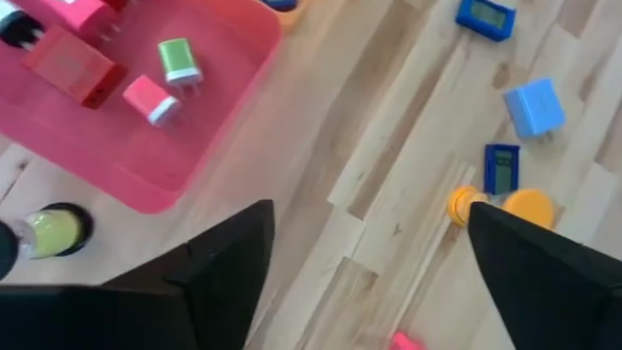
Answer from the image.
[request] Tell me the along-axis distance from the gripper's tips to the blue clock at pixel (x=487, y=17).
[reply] 0.315 meters
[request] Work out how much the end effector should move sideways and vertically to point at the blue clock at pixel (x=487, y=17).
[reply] 0.152 meters to the right and 0.078 meters up
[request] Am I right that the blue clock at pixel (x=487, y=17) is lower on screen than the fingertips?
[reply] no
